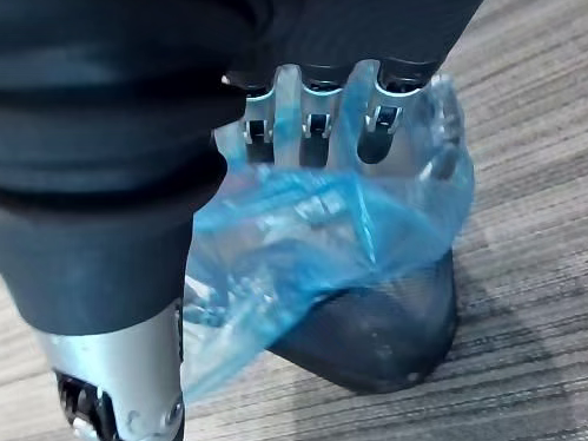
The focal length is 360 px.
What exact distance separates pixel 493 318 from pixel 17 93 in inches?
16.22

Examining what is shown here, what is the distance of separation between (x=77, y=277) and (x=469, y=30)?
2.390ft

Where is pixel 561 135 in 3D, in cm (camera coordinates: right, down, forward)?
(31.3, -10.0, 45.3)

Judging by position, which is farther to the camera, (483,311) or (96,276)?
(483,311)

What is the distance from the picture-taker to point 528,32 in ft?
1.854

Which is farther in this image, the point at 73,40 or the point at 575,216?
the point at 575,216

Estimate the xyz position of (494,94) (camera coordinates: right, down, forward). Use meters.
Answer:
(0.274, -0.173, 0.526)

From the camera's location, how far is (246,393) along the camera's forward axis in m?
0.429

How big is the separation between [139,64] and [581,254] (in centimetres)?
44.4

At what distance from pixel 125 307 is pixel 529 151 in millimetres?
499

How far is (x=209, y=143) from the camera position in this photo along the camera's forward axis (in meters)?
0.061

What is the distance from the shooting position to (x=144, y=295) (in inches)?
3.73

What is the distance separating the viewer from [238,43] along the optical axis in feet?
0.177

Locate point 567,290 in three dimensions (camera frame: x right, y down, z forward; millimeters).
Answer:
(255, 66, 355)

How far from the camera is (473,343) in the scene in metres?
0.359

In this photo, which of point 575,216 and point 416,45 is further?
point 575,216

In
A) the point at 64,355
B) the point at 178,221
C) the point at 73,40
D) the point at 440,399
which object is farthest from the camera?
the point at 440,399

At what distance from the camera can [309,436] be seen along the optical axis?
0.369 m

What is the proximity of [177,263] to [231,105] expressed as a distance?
36 millimetres

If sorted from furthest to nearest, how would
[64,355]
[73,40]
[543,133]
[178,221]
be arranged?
[543,133] → [64,355] → [178,221] → [73,40]

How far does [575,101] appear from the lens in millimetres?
468

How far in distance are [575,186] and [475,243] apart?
0.118 m

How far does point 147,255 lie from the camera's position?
6.1cm
